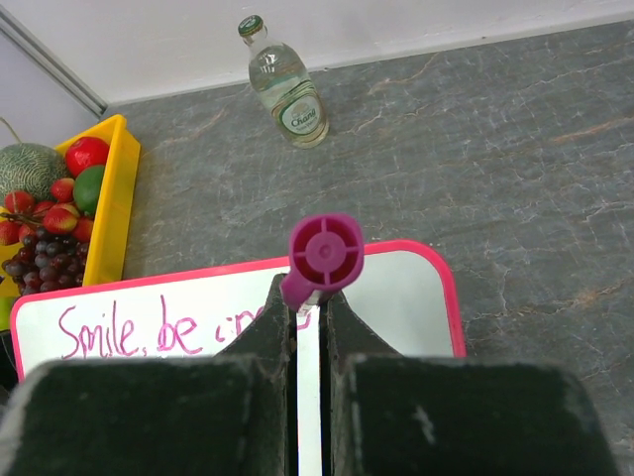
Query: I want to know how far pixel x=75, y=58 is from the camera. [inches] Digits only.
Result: 29.8
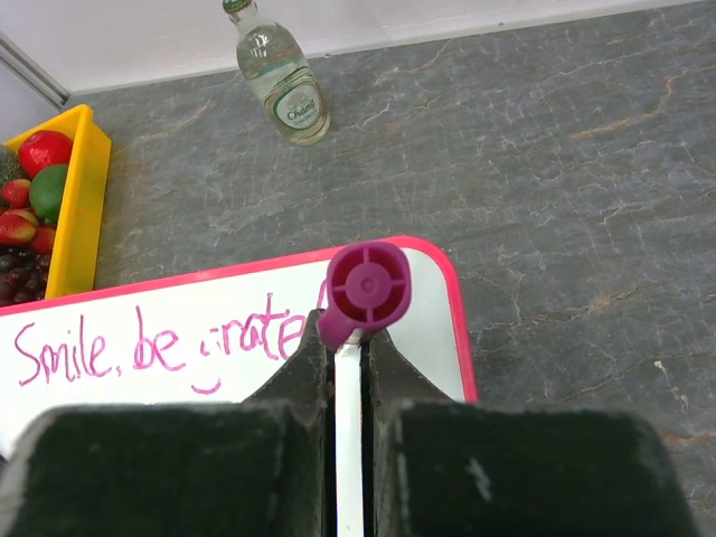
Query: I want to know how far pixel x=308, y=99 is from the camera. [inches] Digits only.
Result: 18.1
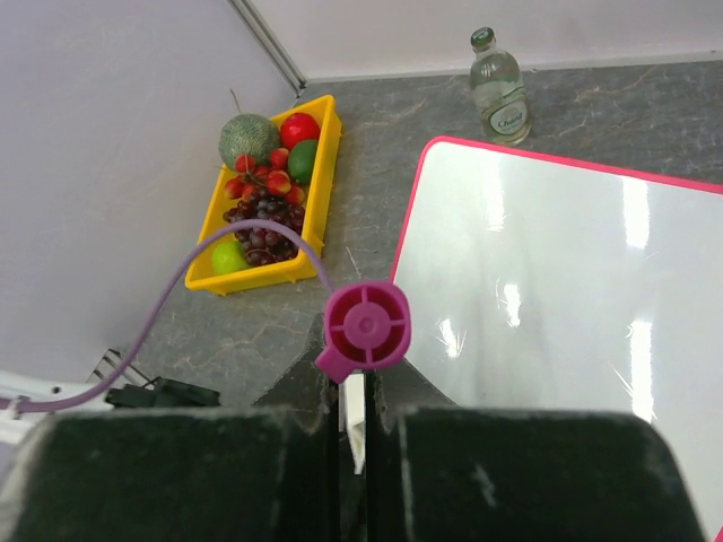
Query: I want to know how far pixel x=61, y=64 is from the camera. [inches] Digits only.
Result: 27.8
